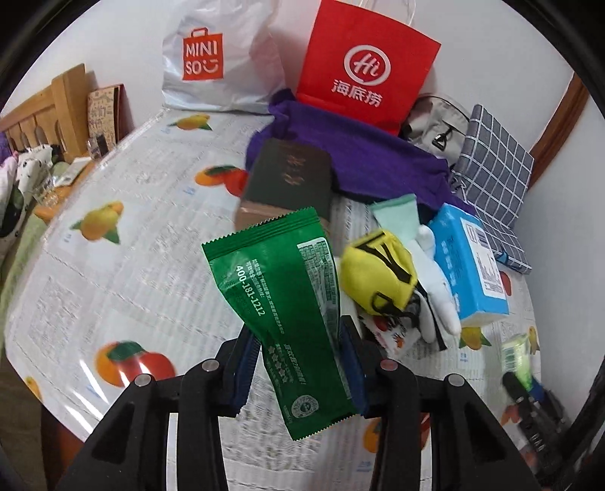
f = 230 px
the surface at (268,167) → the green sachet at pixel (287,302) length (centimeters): 15.6
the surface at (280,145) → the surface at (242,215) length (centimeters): 10.5
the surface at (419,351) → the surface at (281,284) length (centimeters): 20.0
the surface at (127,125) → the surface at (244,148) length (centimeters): 60.2
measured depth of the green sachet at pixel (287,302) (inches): 3.6
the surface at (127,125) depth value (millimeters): 514
